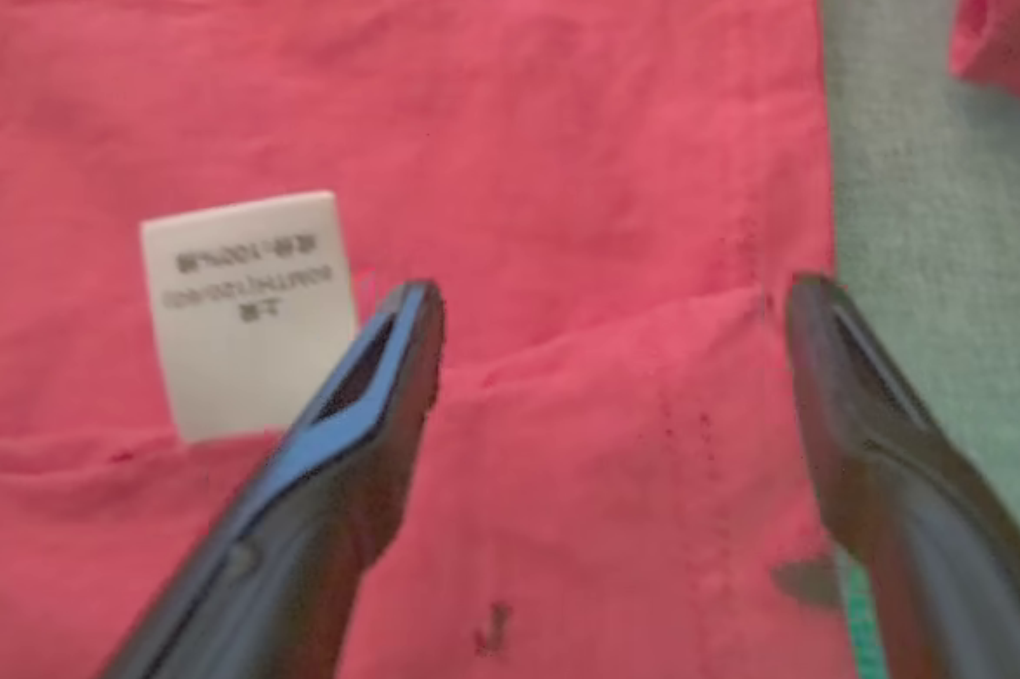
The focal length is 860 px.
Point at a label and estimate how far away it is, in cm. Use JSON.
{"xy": [254, 313], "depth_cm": 11.6}
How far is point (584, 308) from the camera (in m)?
0.14
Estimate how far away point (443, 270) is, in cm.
13.8
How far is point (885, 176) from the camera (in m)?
0.15
